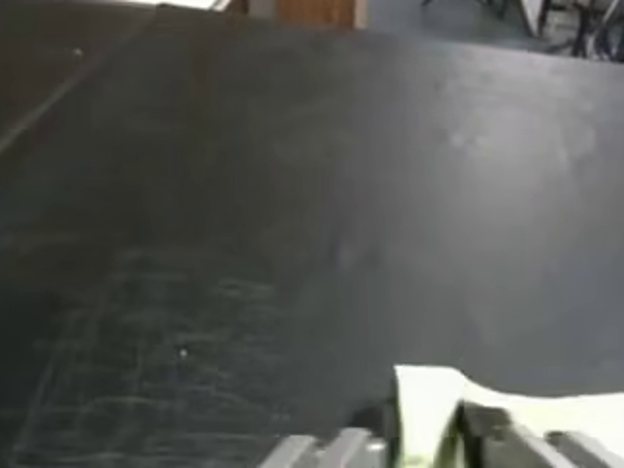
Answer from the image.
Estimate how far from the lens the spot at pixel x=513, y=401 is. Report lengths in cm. About 24.3 centimetres.
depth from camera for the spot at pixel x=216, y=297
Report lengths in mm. Estimated at 275 millimetres.
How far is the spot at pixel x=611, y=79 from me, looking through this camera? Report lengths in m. Around 0.491 metres.
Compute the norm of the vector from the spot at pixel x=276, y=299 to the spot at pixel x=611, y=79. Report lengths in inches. Straight line: 14.6 inches.
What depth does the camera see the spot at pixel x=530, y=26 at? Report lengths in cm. Close to 295.8 centimetres.
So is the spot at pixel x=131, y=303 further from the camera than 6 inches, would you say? Yes.
